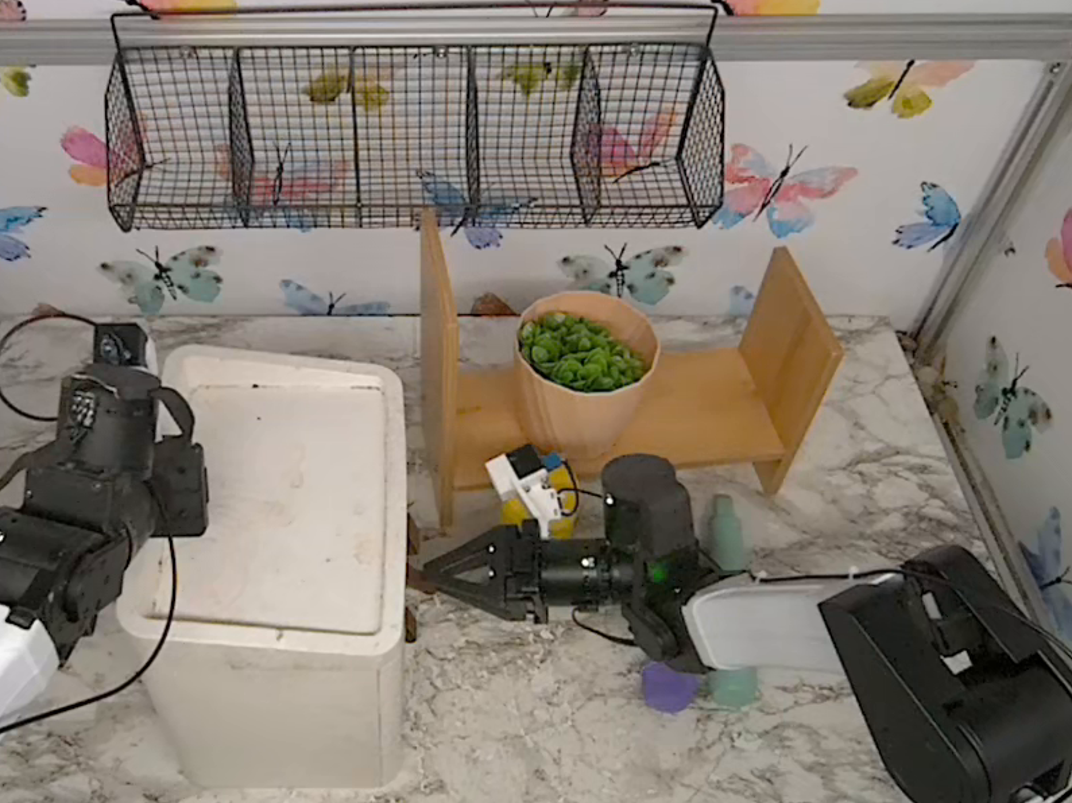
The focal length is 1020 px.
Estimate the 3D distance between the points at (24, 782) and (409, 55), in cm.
74.5
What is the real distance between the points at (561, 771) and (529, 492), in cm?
25.1
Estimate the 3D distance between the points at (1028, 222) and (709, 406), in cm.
39.8
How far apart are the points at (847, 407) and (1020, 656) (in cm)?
67.0
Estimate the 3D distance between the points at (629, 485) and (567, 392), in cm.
16.4
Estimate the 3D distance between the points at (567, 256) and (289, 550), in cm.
60.9
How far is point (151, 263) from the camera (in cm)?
120.8
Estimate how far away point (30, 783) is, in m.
0.892
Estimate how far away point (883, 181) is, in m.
1.107
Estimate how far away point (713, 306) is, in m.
1.259
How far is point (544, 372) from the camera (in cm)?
92.9
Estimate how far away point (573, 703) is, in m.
0.938
